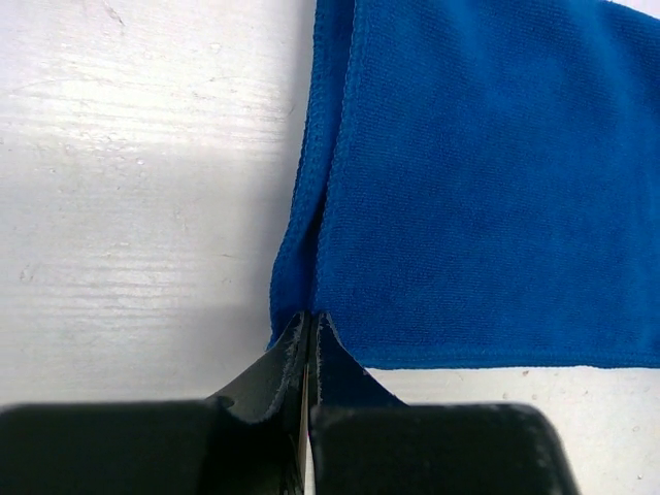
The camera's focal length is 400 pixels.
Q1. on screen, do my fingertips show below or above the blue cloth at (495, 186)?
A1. Below

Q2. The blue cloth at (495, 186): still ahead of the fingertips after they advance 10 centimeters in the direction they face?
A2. No

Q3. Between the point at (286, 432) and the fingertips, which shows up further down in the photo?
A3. The point at (286, 432)

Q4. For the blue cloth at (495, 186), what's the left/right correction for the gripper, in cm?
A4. 7.5 centimeters to the right

